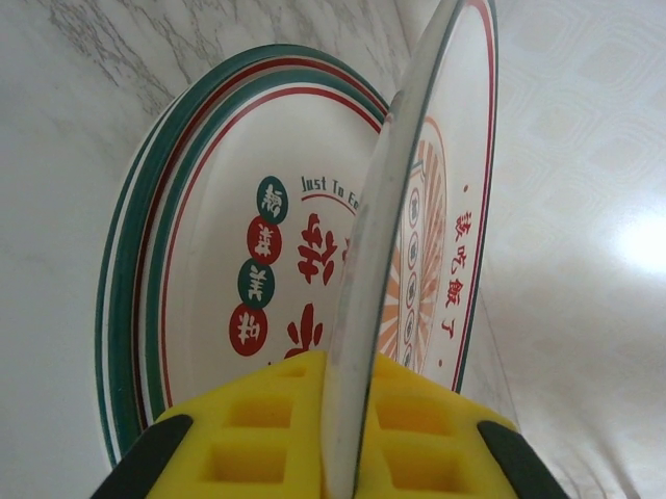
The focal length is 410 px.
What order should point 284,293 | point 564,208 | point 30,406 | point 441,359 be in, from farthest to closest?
1. point 564,208
2. point 441,359
3. point 284,293
4. point 30,406

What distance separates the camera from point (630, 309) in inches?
13.51

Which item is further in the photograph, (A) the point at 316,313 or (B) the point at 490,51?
(A) the point at 316,313

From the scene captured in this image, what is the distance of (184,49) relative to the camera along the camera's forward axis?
0.459ft

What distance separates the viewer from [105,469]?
0.11 metres

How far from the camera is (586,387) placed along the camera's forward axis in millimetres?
411

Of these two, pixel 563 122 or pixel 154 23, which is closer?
pixel 154 23

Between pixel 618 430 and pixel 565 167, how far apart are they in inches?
12.02

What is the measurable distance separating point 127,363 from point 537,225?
337 millimetres

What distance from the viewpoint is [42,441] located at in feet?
0.31

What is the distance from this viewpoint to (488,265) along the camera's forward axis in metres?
0.38

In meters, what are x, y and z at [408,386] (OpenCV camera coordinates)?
(0.014, 0.025, 0.074)

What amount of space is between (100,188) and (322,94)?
0.08 metres

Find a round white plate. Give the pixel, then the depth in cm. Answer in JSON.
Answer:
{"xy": [387, 239], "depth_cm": 5.6}

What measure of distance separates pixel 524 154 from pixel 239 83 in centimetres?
26.6

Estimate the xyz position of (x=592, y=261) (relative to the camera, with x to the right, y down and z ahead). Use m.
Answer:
(0.217, 0.011, 0.336)

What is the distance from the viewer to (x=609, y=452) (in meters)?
0.45

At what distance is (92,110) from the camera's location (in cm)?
11.2
